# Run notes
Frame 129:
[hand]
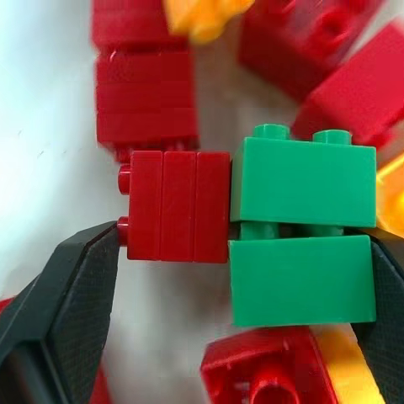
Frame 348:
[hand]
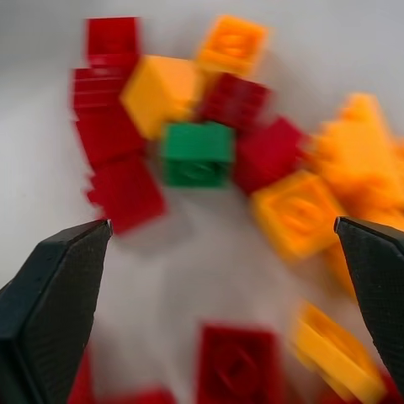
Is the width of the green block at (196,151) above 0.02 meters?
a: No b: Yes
b
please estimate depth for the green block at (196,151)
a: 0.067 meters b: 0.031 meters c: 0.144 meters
c
